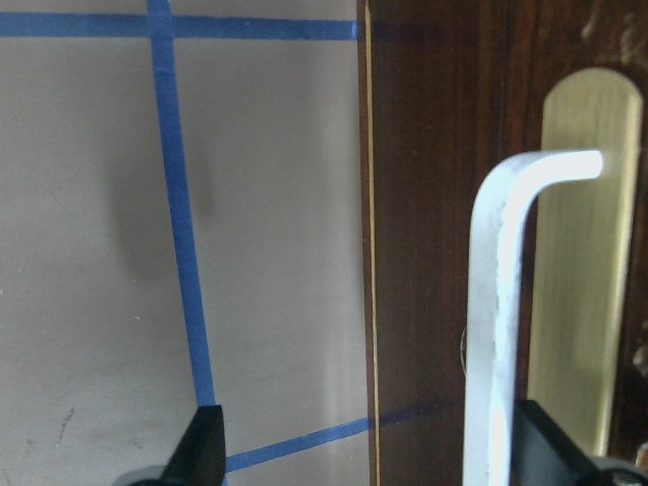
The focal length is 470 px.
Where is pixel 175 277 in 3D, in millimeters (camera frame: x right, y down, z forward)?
(-79, 17, 247)

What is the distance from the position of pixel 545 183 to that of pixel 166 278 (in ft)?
0.621

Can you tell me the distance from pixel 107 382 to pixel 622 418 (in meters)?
0.228

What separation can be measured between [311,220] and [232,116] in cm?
7.1

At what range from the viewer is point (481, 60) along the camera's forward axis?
6.58 inches

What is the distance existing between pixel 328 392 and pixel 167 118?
18.5 centimetres

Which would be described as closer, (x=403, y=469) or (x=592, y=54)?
(x=592, y=54)

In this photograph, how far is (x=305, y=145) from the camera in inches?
10.19

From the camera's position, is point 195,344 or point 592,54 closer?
point 592,54

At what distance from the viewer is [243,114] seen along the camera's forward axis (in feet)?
0.800

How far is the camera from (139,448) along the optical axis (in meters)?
0.257

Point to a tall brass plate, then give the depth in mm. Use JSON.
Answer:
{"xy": [587, 252], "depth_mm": 129}

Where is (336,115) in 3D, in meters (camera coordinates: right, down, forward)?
(0.006, -0.072, 0.262)

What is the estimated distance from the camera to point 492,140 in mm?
168

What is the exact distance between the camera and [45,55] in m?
0.208

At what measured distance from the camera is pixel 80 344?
23.6 cm

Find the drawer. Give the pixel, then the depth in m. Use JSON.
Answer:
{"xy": [425, 252], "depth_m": 0.217}

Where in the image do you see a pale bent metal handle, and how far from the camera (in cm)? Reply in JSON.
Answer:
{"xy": [496, 304], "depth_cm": 13.0}

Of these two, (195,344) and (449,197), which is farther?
(195,344)

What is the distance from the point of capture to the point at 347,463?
1.018 feet
